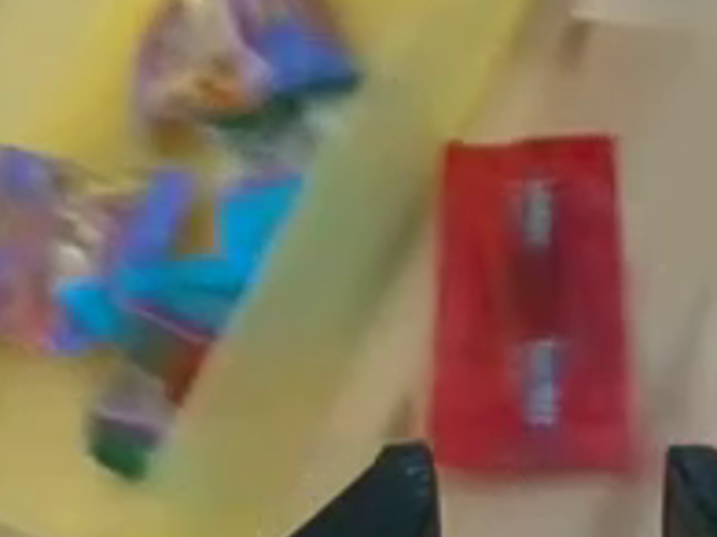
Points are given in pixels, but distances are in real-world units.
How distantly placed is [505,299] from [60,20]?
22.5cm

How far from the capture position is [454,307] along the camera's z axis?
13.31 inches

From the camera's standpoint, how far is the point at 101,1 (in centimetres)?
46.8

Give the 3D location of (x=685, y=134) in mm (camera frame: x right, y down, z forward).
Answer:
(99, -40, 352)

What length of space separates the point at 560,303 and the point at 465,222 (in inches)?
1.63

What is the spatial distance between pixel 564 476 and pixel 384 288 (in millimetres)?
82

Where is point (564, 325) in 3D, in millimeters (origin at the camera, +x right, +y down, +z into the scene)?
(57, 16, 325)

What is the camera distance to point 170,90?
41.2 cm

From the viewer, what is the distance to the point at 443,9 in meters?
0.34

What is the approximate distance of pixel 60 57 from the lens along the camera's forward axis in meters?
0.46

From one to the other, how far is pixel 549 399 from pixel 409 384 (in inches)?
1.68

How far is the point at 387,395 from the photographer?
1.104ft

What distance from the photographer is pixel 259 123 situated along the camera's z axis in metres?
0.39

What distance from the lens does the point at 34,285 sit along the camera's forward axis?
382 mm

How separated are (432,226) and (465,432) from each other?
0.243 feet

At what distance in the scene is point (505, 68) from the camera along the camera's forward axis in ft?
1.28

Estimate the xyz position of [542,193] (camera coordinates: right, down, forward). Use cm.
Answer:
(5.5, -2.2, 35.0)
